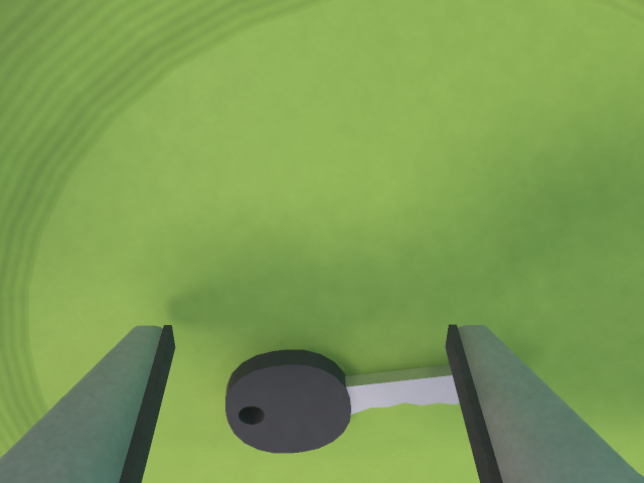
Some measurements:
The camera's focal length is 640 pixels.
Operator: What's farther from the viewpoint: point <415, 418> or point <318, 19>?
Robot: Point <415, 418> is the more distant one.
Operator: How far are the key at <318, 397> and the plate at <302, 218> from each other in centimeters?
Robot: Around 3.0 centimetres, point to point.
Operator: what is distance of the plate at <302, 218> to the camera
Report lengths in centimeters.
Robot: Maybe 8.4 centimetres.
